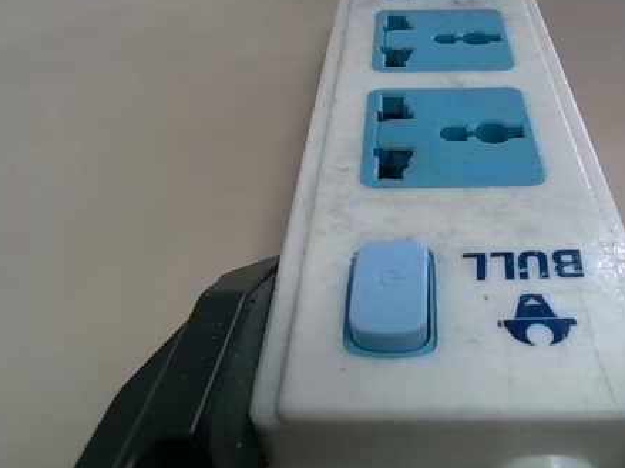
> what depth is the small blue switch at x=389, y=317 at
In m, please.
Depth: 0.076 meters.
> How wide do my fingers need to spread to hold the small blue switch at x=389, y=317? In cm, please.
That'd be about 1.1 centimeters.
